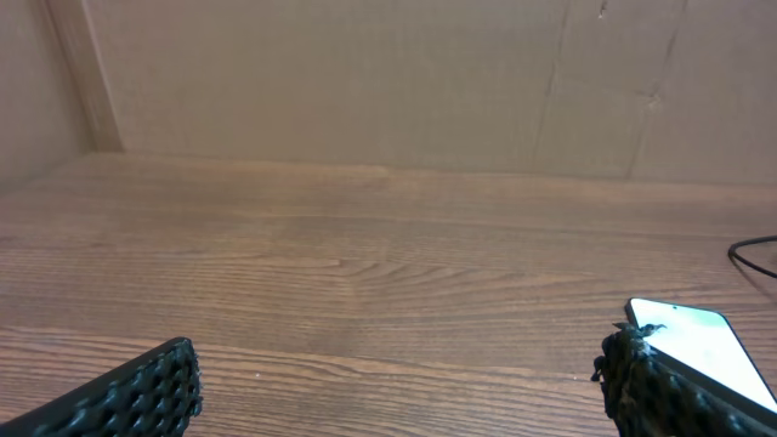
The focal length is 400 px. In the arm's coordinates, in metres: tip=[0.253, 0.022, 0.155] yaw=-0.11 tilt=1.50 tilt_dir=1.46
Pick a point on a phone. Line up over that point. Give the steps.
Phone: at (702, 352)
Spot straight below the gripper: below the image
Offset right in the image: about 0.246 m
Offset up in the image: about 0.146 m
Image right, in the arm's axes = (cos(yaw), sin(yaw)) = (cos(-0.11), sin(-0.11)) = (0.994, -0.110)
Image up, in the arm's axes = (-sin(yaw), cos(yaw)) = (0.110, 0.994)
Move = offset right * image right + offset up * image up = 0.246 * (0.994, -0.110) + 0.146 * (0.110, 0.994) = (0.261, 0.118) m
New position = tip + move = (0.253, 0.022) + (0.261, 0.118) = (0.514, 0.140) m
Length of the move = sqrt(0.261^2 + 0.118^2) = 0.286 m
Lined up before the move (within 0.02 m)? 0.286 >= 0.02, so no
